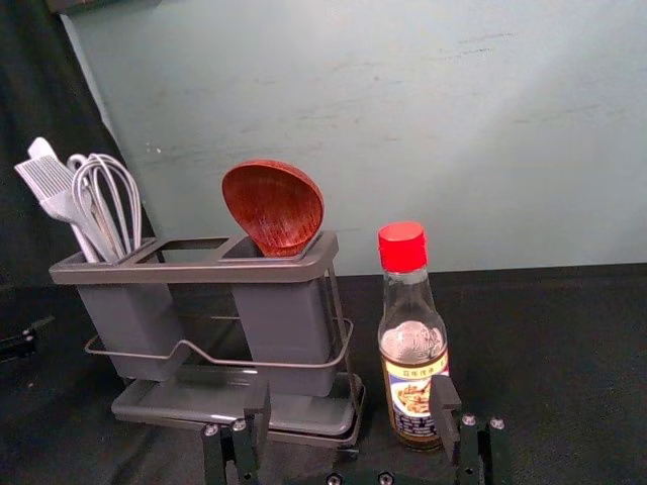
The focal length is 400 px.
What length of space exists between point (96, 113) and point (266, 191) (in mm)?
822

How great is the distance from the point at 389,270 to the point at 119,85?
85.0 centimetres

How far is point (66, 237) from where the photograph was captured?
2.843ft

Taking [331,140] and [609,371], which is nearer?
[609,371]

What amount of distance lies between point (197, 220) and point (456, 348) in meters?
0.726

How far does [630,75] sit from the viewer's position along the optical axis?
647 mm

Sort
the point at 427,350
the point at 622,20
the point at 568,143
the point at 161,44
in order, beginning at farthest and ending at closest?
the point at 161,44
the point at 568,143
the point at 622,20
the point at 427,350

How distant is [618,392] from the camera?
12.25 inches

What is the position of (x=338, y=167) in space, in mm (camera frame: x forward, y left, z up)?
(825, -32, 158)

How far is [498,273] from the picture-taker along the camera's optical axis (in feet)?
1.676

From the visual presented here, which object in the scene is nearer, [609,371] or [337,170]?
[609,371]

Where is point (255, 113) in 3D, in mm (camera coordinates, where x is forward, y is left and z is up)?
(816, 139, 267)

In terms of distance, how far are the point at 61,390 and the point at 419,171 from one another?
26.46 inches

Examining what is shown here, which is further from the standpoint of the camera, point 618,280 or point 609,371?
point 618,280

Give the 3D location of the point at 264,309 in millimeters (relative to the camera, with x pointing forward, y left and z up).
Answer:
(281, 41, -47)

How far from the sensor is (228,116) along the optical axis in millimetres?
832

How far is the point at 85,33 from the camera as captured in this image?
32.49 inches

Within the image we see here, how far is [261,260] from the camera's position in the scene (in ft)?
0.864

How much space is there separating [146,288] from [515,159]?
2.233 feet

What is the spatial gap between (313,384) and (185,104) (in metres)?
0.733

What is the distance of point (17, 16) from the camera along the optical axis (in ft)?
2.471

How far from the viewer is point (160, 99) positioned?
0.850 metres

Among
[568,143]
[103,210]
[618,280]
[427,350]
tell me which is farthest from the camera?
[568,143]
